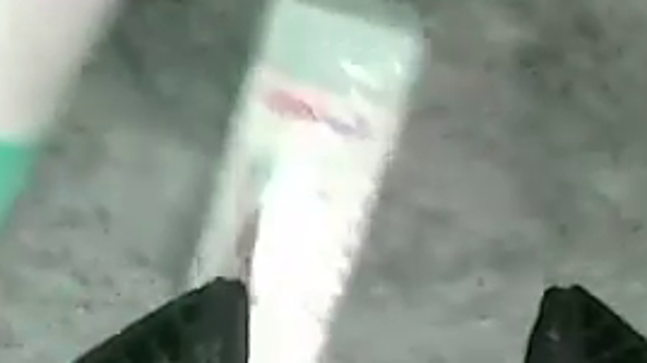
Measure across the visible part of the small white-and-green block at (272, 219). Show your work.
True span ≈ 2.0 cm
Opposite edges: (210, 200), (360, 246)
Span in the image = sqrt((360 - 210)^2 + (246 - 200)^2) = 157 px
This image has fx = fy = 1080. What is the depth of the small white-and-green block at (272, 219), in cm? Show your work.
Distance = focal length * true span / span in the image = 1080 * 2.0 / 157 = 13.8 cm
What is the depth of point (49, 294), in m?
0.148
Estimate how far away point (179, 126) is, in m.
0.136
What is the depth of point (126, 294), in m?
0.148
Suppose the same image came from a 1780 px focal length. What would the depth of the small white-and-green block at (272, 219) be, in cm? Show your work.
Distance = focal length * true span / span in the image = 1780 * 2.0 / 157 = 22.7 cm
